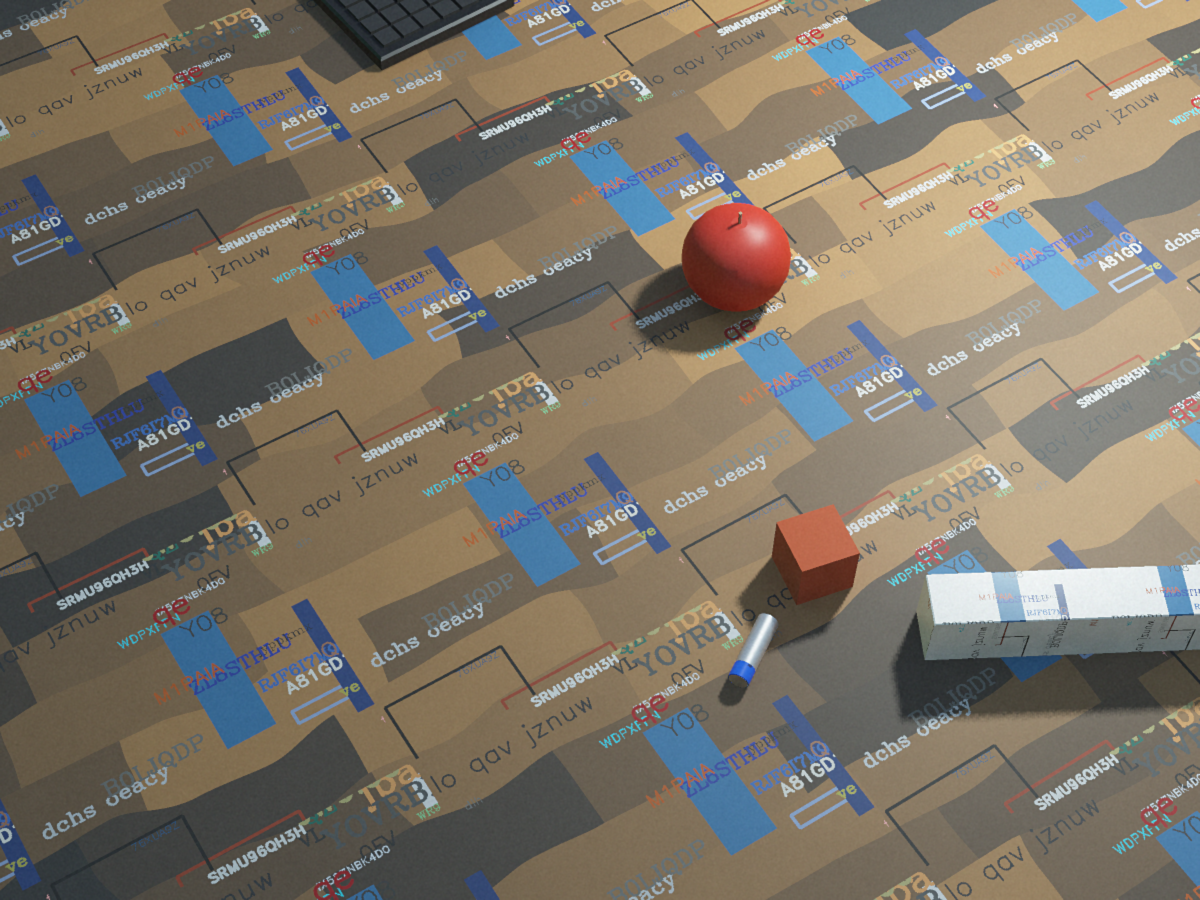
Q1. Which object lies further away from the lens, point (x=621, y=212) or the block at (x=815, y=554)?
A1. point (x=621, y=212)

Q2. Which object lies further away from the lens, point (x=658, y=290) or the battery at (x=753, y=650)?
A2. point (x=658, y=290)

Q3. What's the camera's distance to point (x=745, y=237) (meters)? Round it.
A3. 1.4 metres

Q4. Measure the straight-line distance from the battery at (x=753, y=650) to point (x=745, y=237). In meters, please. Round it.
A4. 0.3 metres

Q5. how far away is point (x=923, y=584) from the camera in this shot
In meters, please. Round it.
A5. 1.3 metres

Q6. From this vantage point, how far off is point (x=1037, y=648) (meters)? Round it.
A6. 1.3 metres

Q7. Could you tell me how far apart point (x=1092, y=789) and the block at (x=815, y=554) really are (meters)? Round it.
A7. 0.2 metres

